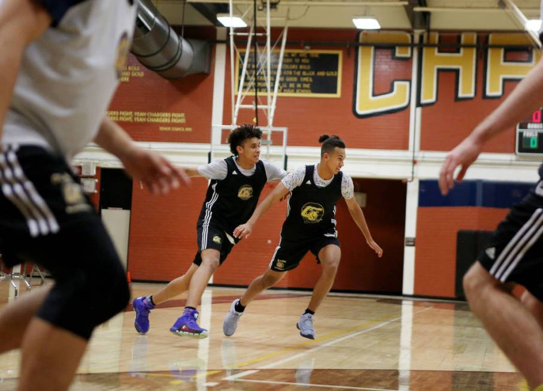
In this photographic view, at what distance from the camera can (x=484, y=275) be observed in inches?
81.1

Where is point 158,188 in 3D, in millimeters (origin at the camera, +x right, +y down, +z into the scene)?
(-317, -19, 2084)

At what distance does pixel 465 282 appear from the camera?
83.1 inches

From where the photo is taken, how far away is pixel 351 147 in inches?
613

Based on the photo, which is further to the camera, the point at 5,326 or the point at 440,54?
the point at 440,54

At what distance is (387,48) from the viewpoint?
51.2ft

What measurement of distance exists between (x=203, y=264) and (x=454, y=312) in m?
7.03

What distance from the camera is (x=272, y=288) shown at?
624 inches

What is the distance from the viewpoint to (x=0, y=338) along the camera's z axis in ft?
6.15

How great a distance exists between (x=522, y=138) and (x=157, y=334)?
10448 mm

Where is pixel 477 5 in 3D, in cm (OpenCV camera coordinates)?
(403, -371, 1445)

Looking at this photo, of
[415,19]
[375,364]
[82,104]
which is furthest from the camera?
[415,19]

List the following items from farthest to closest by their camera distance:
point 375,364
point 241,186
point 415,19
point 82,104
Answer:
point 415,19 → point 241,186 → point 375,364 → point 82,104

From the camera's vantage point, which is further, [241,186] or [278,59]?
[278,59]

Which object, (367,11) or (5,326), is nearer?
(5,326)

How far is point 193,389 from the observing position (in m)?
3.86

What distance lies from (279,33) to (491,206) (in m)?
5.76

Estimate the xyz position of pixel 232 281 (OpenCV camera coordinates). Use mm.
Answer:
(-825, 1827, 15664)

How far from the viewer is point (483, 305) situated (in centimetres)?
205

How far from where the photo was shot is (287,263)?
21.6 ft

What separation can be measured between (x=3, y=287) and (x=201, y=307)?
332 cm

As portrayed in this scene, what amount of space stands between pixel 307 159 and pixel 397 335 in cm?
816

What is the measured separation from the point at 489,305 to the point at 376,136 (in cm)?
1369
